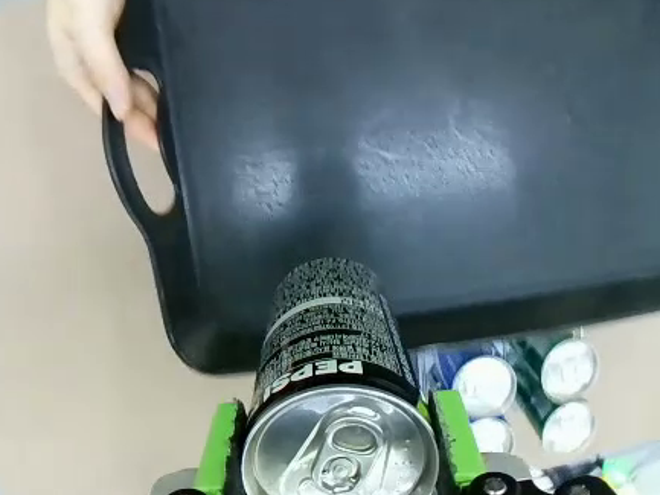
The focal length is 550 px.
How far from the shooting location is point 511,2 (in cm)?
31.3

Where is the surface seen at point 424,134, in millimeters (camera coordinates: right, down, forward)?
(58, -69, 329)

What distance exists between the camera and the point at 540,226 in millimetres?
344

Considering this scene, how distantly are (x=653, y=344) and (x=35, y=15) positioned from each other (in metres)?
0.760

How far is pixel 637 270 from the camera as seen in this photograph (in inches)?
13.92

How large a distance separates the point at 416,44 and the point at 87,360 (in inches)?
18.08

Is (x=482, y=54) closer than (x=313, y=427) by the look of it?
No

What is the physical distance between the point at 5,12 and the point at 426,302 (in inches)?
19.79

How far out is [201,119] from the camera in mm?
323

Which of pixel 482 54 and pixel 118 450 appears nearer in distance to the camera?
pixel 482 54

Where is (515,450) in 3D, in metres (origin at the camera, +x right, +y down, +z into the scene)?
(0.215, 0.228, 0.578)

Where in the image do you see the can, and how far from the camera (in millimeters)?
[336, 360], 138 millimeters

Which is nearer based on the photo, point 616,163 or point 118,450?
point 616,163

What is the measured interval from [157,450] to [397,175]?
1.407 feet

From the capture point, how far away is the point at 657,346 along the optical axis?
1.831 ft

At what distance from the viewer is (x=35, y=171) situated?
1.659 feet

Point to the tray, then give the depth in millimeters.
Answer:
[450, 134], 330 millimeters

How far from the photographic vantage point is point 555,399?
0.420m

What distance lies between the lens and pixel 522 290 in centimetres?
35.3
